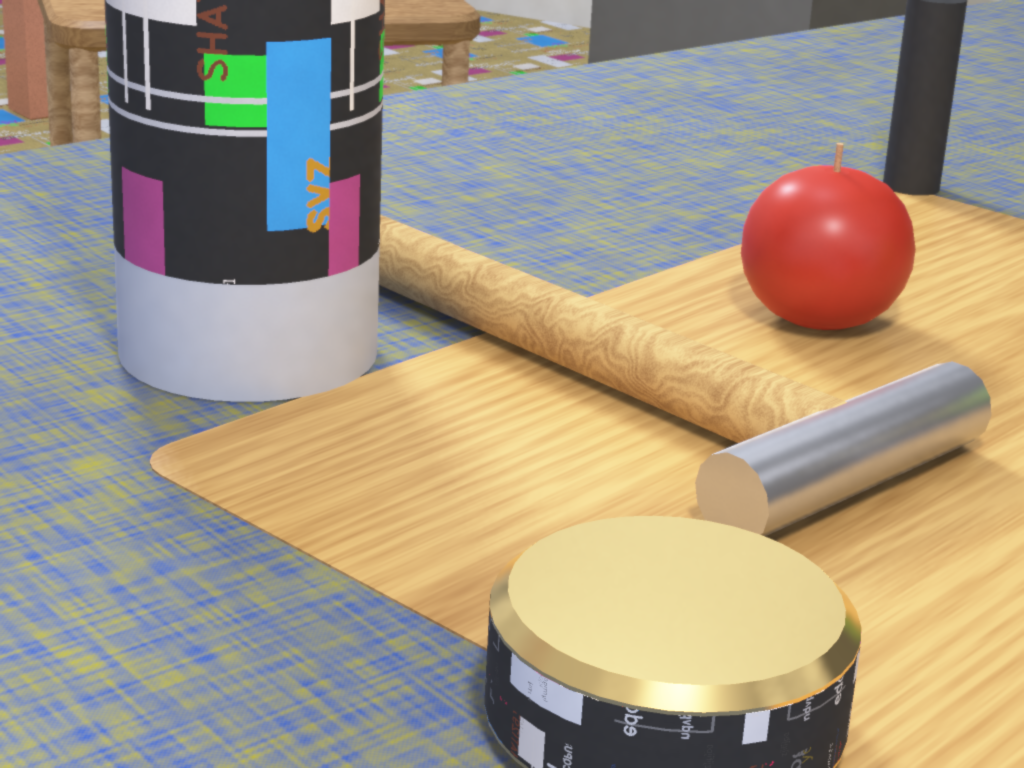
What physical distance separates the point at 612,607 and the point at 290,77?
220 millimetres

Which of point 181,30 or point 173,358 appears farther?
point 173,358

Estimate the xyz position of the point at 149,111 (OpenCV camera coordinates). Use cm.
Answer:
(-11.1, -8.3, 56.2)

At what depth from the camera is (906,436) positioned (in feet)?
1.79

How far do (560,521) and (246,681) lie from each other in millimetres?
118

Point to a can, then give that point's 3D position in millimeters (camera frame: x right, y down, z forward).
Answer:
[669,650], at (34, 58, 396)

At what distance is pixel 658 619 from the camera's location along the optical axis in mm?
408

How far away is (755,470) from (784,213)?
0.17m

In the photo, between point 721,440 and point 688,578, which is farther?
point 721,440

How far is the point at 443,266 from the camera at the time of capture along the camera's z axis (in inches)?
25.81

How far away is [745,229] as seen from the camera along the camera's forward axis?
0.67 metres

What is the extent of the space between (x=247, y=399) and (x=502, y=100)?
1.353 feet

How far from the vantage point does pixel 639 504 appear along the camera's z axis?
53.8cm

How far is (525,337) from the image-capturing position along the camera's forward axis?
2.060ft

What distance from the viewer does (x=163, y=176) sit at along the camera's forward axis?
0.57 metres

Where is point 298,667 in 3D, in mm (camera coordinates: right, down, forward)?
(-52, 69, 449)

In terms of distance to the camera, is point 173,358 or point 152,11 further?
point 173,358

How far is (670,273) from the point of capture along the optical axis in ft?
2.38
